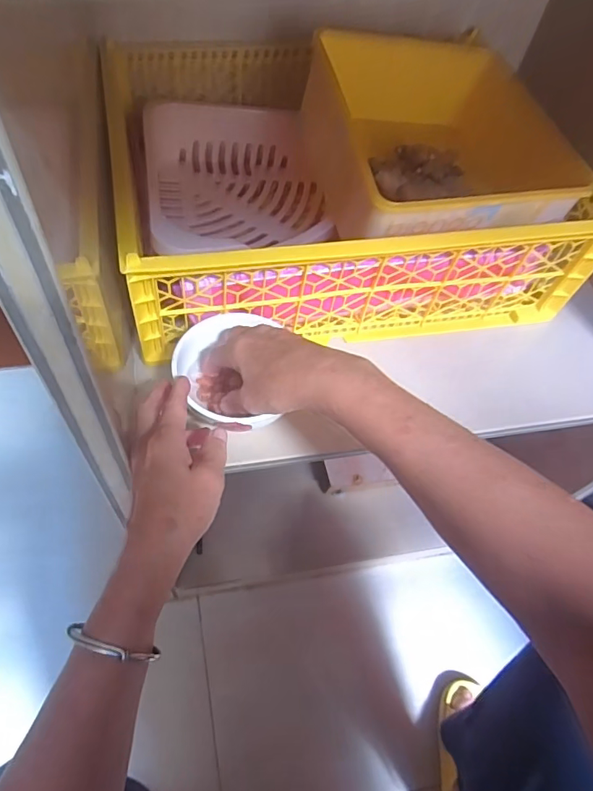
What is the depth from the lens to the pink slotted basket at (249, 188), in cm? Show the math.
Opposite edges: (147, 197), (323, 197)
Real size parallel to the image plane ~ 19.4 cm
Apparent size = 323 - 147 = 176 px
Focal length ~ 480 px
Depth = focal length * real size / apparent size = 480 * 19.4 / 176 = 52.9 cm
